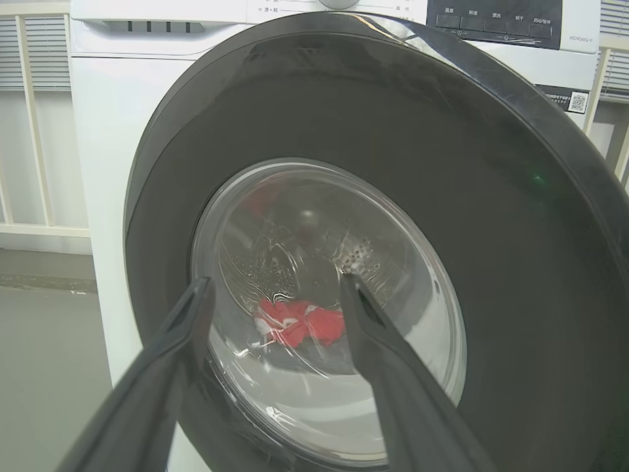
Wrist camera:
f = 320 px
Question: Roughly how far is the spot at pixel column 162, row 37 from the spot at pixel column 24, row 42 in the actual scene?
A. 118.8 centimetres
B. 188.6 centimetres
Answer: A. 118.8 centimetres

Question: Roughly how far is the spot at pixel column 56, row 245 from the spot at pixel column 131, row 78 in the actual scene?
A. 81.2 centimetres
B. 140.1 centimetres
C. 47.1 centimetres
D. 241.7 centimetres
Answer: B. 140.1 centimetres

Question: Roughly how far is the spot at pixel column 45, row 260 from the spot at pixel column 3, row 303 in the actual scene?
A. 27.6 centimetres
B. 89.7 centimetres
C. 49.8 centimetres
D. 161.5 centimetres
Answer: A. 27.6 centimetres

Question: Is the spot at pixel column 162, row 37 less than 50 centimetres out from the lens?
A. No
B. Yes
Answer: B. Yes

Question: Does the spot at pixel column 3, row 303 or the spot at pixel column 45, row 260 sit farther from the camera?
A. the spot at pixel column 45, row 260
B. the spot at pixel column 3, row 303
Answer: A. the spot at pixel column 45, row 260

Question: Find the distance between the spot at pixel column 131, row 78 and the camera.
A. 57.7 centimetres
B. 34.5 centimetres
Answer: B. 34.5 centimetres

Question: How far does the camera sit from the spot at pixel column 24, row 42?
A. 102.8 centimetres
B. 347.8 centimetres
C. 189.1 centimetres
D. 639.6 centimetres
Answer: A. 102.8 centimetres

